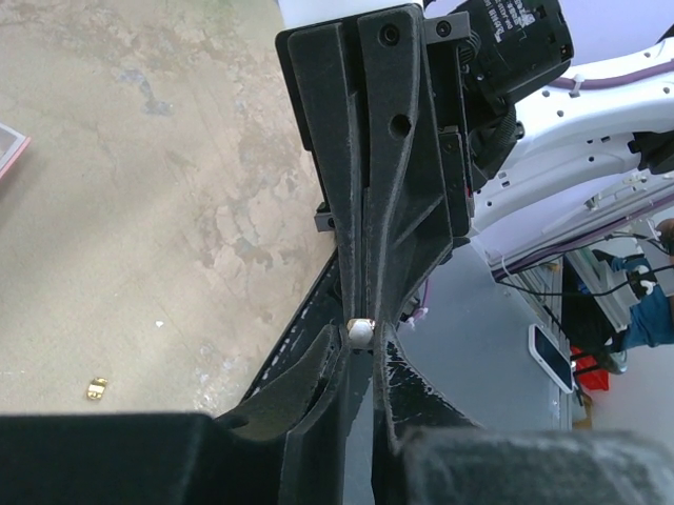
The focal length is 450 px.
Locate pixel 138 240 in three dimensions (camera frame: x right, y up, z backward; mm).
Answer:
(-170, 10, -410)

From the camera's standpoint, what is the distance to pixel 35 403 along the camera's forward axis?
12.39 inches

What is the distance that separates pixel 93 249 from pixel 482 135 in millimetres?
313

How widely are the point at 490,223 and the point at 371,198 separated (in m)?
0.356

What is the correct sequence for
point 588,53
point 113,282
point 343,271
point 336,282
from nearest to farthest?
point 343,271 → point 113,282 → point 336,282 → point 588,53

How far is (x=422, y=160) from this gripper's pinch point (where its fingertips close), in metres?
0.081

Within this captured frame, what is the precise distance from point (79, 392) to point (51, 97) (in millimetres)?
250

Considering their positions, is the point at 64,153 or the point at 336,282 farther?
the point at 336,282

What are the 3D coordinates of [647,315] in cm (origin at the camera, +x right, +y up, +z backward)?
(103.0, -20.8, -139.0)

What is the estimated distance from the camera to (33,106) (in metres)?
0.397

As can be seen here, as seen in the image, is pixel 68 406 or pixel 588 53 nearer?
pixel 68 406

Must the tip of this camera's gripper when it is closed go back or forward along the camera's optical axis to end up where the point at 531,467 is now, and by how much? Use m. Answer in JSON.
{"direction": "back", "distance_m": 0.119}

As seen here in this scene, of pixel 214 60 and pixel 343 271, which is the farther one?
pixel 214 60

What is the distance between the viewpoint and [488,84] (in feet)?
0.803

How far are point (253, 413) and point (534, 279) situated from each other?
101.2cm

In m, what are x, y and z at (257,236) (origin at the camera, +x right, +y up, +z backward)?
(-0.084, 0.018, -0.504)

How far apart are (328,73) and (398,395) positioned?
5.10 inches

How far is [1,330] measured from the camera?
0.320 m

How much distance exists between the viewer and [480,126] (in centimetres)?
28.8

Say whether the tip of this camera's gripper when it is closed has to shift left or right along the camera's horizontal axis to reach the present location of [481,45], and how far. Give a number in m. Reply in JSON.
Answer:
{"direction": "right", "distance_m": 0.069}

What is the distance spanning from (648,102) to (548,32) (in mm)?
159

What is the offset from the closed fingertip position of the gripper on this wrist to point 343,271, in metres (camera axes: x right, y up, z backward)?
(-0.006, 0.020, -0.011)

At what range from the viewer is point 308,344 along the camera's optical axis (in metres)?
0.484

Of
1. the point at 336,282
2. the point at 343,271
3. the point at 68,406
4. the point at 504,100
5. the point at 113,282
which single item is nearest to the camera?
the point at 343,271

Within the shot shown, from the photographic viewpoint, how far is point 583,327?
1378mm

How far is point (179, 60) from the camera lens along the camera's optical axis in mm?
532

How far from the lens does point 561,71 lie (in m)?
0.254
